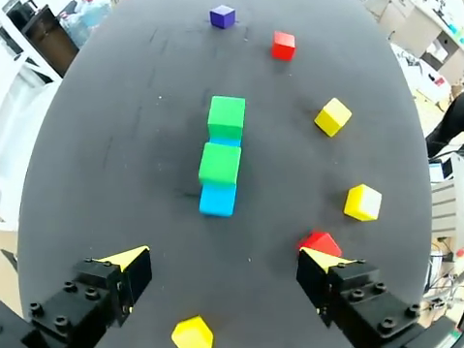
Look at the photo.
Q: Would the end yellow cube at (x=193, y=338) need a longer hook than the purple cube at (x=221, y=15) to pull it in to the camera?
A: no
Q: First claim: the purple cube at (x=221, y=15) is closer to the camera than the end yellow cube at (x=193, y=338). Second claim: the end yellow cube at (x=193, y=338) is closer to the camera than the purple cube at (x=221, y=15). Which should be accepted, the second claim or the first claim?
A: the second claim
